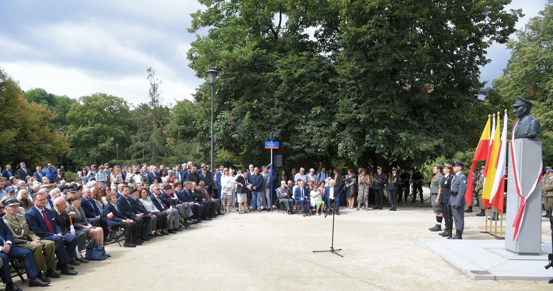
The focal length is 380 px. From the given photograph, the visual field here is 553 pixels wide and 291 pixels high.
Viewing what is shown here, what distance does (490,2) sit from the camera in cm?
1730

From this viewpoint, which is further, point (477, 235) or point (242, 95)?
point (242, 95)

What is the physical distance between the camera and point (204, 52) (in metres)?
20.3

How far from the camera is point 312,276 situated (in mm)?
6199

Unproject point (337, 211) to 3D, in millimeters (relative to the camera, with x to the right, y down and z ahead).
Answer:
(2279, 2457, 14133)

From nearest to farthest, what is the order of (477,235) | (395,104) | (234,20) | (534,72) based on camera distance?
(477,235) < (395,104) < (234,20) < (534,72)

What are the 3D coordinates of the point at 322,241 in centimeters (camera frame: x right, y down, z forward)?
(109, 229, 898)

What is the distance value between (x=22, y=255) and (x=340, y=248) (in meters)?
5.85

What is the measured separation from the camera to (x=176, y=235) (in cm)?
1007

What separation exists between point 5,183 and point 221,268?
28.9ft

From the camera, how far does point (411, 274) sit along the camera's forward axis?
20.7 ft

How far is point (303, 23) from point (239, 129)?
747cm

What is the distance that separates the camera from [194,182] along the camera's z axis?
1259cm

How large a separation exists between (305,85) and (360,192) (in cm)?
592

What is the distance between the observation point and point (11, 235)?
5.82 m

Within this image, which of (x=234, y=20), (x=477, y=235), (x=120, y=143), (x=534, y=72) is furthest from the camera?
(x=120, y=143)

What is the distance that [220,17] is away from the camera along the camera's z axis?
2250 centimetres

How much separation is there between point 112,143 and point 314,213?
1709 inches

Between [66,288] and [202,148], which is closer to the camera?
[66,288]

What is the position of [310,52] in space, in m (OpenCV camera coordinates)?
(1.90, -5.15, 20.95)

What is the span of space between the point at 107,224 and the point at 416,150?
12658mm

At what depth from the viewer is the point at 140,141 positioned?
129 ft

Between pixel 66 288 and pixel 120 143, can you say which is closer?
pixel 66 288
